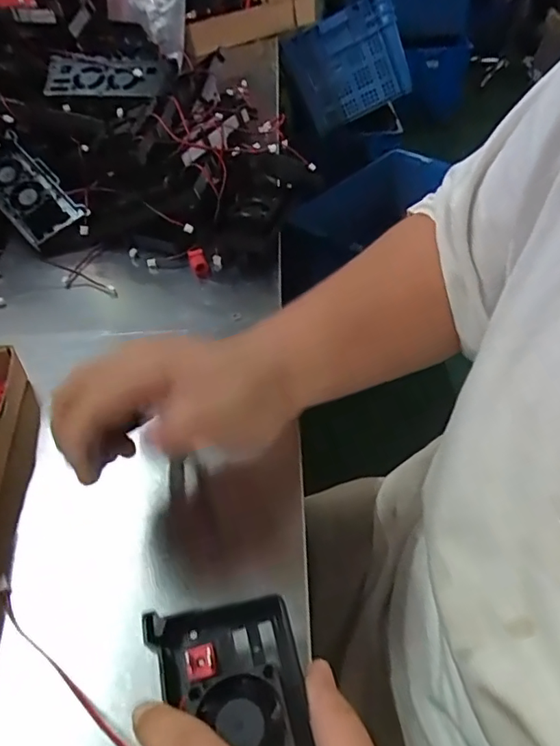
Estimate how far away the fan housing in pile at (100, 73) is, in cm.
62.3
